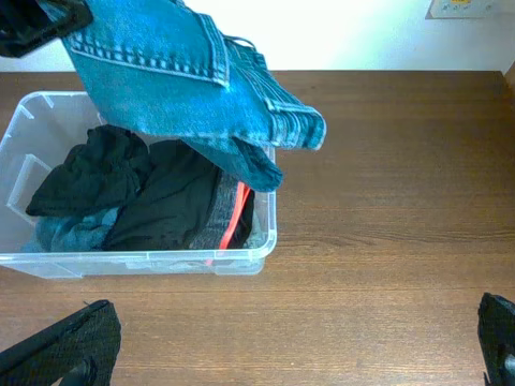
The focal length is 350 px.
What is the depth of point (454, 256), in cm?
57.0
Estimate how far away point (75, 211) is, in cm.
47.6
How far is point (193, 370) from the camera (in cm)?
47.2
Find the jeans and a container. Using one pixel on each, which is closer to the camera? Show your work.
Jeans: at (178, 82), depth ~ 26.1 cm
Container: at (55, 116), depth ~ 56.2 cm
Compare the depths: 26.1 < 56.2
Answer: jeans
